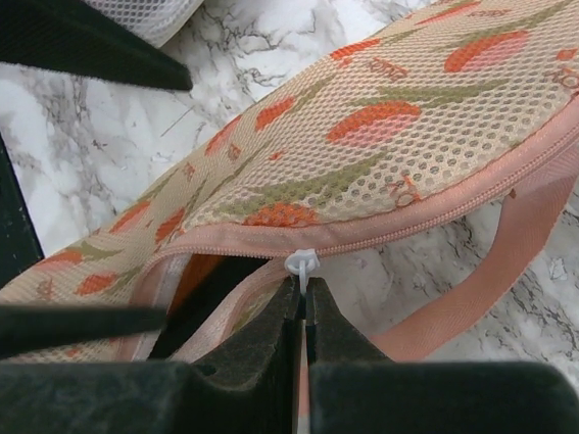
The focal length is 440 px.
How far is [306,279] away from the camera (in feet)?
0.426

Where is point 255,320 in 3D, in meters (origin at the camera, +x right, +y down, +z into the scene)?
(-0.008, 0.024, 0.102)

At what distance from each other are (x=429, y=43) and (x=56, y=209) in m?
0.292

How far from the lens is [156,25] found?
0.284m

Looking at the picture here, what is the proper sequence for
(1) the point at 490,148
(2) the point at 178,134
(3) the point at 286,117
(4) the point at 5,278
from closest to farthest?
1. (1) the point at 490,148
2. (3) the point at 286,117
3. (2) the point at 178,134
4. (4) the point at 5,278

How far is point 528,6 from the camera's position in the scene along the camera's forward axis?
150 millimetres

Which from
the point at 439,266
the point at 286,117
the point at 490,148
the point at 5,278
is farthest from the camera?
the point at 5,278

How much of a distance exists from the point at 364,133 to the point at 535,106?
0.159ft

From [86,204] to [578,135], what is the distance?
0.312m

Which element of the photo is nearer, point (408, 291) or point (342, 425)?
point (342, 425)

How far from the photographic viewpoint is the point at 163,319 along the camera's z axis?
13.6 cm

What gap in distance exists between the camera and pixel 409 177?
118mm

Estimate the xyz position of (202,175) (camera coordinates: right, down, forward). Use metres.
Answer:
(-0.041, -0.020, 0.217)

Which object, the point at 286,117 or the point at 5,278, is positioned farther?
the point at 5,278

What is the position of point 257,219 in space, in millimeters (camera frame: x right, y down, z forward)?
(-9, 1, 131)

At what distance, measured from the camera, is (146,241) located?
223 millimetres

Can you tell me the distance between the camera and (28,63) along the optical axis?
13.5cm

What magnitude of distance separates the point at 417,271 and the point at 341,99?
0.116 meters

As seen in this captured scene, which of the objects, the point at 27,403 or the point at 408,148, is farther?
the point at 408,148

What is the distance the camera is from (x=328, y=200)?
0.124 meters

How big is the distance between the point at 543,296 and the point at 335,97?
145 mm

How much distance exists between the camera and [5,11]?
0.110 metres

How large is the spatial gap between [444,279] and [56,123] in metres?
0.314
